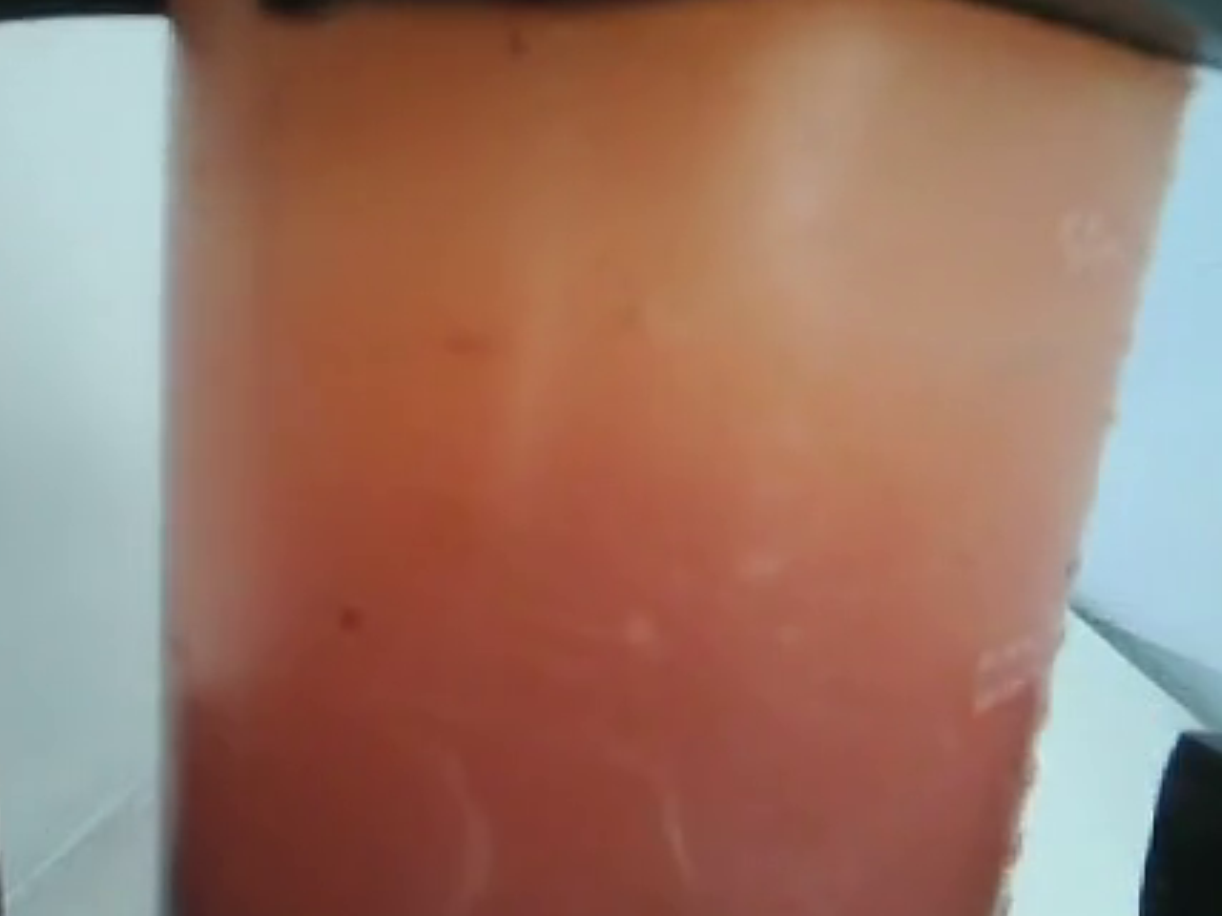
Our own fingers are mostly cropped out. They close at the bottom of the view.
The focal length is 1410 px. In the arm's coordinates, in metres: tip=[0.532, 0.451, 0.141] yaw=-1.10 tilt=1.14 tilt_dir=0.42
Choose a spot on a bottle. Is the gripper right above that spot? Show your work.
Bottle: at (648, 356)
Spot straight below the gripper: (565, 909)
Offset right in the picture ≈ -0.005 m (measured in the arm's xy plane; from this camera angle, the point appears right of the landing spot)
Offset up in the picture ≈ -0.001 m
Picture right, in the arm's axes = (cos(yaw), sin(yaw)) = (cos(-1.10), sin(-1.10)) = (0.454, -0.891)
Picture up, in the arm's axes = (-sin(yaw), cos(yaw)) = (0.891, 0.454)
Move = offset right × picture right + offset up × picture up = -0.005 × (0.454, -0.891) + (-0.001) × (0.891, 0.454) = (-0.003, 0.004) m
Goal = tip + move = (0.532, 0.451) + (-0.003, 0.004) = (0.529, 0.455) m
Distance to move = √((-0.003)² + 0.004²) = 0.005 m
Lined up (within 0.02 m)? 0.005 < 0.02, so yes
